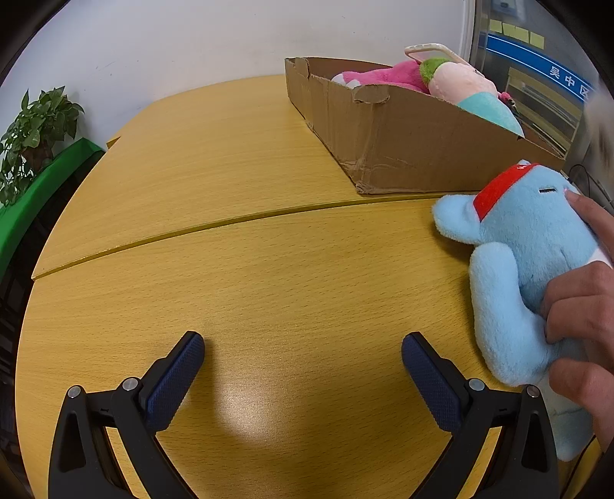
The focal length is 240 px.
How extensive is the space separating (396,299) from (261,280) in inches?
3.27

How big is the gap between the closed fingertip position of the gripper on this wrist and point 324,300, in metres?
0.017

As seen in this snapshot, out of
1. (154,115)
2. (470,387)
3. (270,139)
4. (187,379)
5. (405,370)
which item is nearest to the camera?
(470,387)

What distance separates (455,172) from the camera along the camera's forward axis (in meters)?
0.186

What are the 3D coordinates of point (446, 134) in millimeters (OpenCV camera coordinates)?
(116, -105, 149)

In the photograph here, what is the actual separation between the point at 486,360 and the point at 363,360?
7.9cm

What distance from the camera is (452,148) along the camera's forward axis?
161 millimetres

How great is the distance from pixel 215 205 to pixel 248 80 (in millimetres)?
680

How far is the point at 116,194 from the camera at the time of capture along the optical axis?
0.208 metres

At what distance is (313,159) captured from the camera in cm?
22.7

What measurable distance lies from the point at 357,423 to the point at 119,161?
44.2 cm

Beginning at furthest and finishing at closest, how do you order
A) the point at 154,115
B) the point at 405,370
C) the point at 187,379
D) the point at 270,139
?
1. the point at 154,115
2. the point at 270,139
3. the point at 405,370
4. the point at 187,379

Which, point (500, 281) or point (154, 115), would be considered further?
point (154, 115)

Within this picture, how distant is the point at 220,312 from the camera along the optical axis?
129mm

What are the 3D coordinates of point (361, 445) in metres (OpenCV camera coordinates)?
(0.027, 0.088, 0.086)

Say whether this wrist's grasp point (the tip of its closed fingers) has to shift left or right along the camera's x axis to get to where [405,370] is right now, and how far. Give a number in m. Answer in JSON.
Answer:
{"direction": "right", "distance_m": 0.053}

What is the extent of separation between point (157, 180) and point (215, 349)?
8.15 inches

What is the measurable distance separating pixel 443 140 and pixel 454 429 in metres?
0.198

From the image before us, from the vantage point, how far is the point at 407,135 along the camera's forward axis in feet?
0.482

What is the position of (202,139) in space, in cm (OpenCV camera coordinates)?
(-14.6, -17.2, 27.5)

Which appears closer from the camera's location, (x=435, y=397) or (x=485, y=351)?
(x=435, y=397)

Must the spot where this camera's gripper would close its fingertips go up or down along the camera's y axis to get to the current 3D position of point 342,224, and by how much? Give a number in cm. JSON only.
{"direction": "up", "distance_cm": 6.3}

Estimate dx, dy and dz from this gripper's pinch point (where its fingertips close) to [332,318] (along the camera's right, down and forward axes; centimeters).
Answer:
(1.5, -0.4, -0.3)

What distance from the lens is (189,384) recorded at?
87 millimetres

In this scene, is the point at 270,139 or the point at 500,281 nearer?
the point at 500,281

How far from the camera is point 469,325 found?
0.398ft

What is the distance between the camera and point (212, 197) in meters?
0.192
